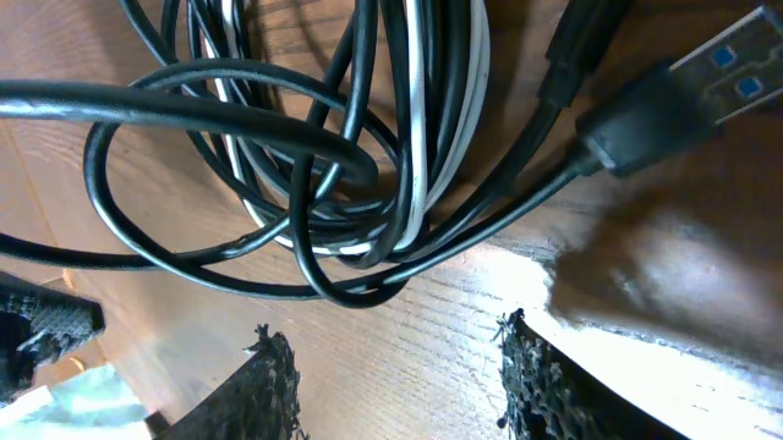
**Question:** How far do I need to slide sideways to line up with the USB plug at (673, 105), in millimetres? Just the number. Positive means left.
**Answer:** -50

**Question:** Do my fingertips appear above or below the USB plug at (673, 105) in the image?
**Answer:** below

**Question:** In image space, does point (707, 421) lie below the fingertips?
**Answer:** yes

